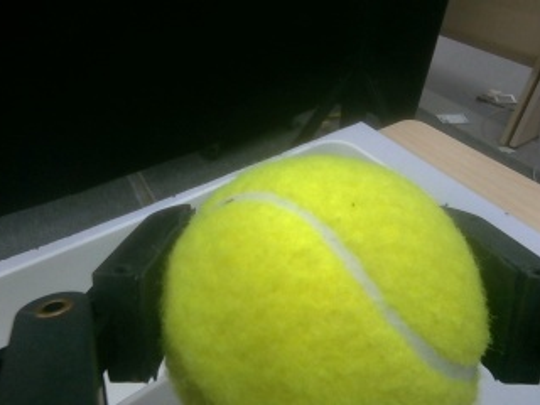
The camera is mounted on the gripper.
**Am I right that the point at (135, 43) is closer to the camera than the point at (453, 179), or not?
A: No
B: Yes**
A

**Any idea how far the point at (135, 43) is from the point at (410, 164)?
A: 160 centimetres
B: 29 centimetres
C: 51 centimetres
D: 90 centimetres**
D

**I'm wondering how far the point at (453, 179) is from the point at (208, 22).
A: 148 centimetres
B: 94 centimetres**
B

